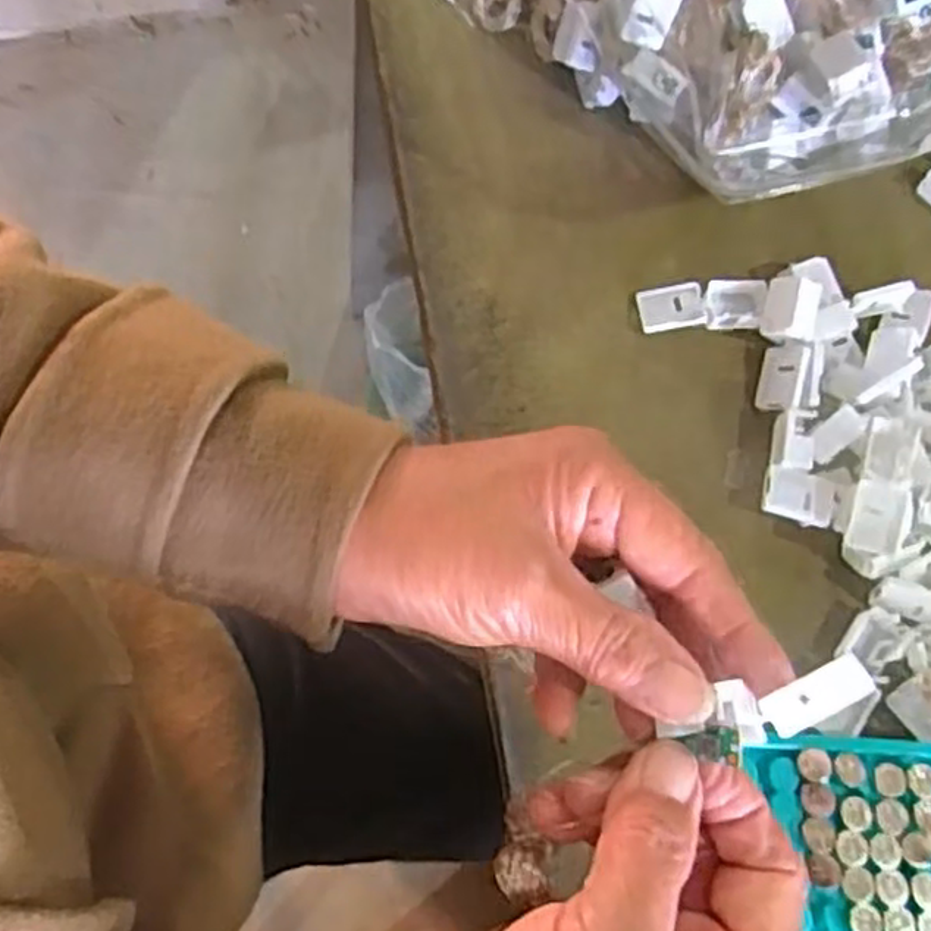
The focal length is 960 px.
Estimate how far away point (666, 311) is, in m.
0.403
